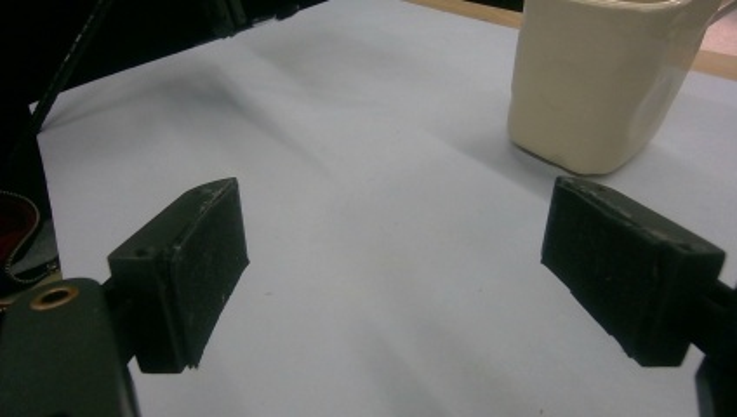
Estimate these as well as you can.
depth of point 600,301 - 7.8 centimetres
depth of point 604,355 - 16.9 centimetres
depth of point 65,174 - 33.8 centimetres
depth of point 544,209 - 23.7 centimetres
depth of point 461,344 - 18.1 centimetres
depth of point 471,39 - 44.3 centimetres
